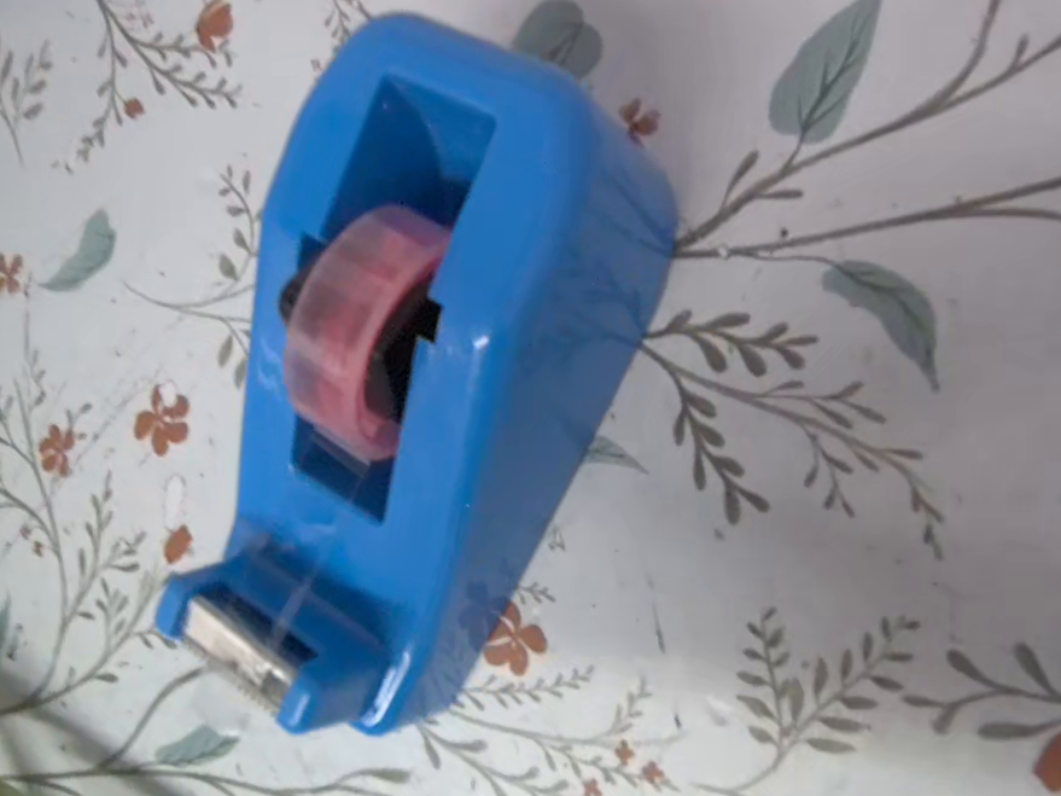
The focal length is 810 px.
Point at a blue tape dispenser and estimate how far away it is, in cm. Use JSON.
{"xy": [472, 218], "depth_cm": 12.4}
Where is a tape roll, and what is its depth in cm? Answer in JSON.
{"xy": [351, 323], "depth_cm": 12.3}
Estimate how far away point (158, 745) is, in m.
0.200
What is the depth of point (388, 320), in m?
0.124
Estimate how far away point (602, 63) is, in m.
0.171
